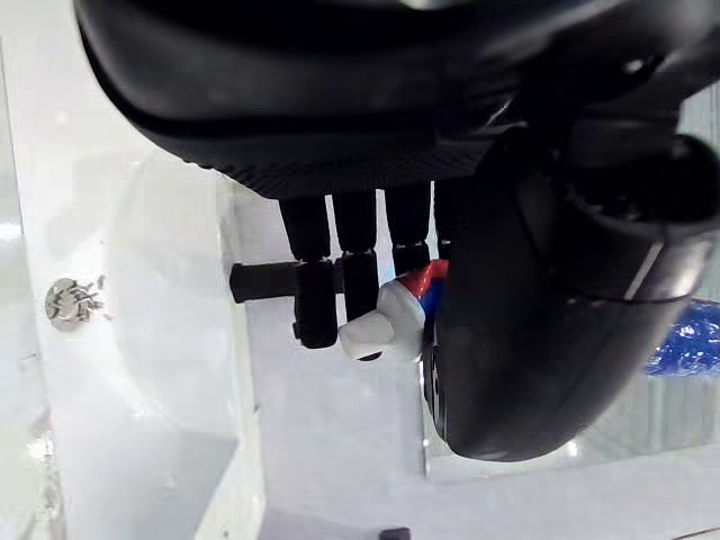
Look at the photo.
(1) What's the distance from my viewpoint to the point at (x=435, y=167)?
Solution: 6.8 cm
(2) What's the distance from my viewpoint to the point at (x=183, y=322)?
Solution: 46.1 cm
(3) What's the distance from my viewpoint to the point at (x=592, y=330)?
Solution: 4.2 cm
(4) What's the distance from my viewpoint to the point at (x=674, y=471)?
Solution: 66.4 cm
